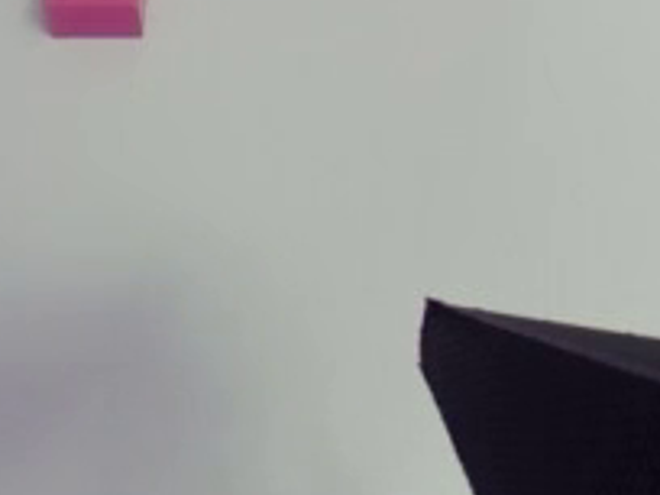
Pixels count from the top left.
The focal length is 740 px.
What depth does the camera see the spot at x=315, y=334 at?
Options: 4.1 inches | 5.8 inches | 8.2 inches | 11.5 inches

8.2 inches

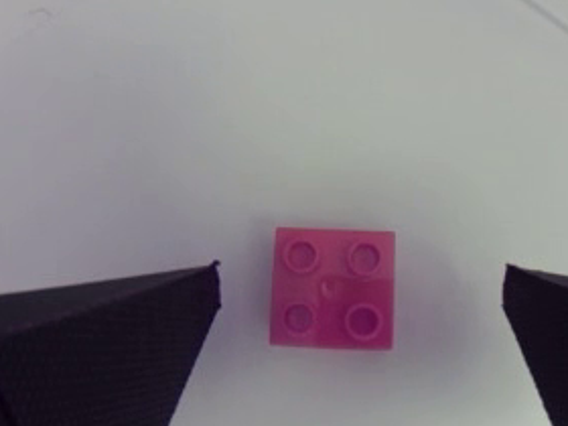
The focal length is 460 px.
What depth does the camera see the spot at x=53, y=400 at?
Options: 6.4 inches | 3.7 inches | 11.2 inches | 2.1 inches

2.1 inches

